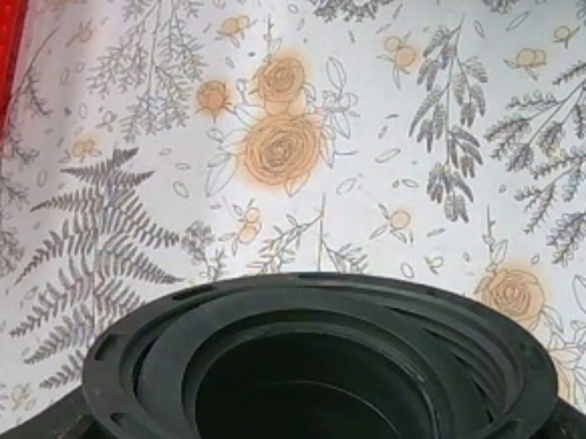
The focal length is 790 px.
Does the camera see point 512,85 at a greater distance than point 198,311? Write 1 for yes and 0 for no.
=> 1
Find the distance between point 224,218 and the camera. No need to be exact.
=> Approximately 40cm
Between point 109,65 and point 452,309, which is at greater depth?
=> Point 109,65
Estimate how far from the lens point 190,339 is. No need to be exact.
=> Approximately 13cm
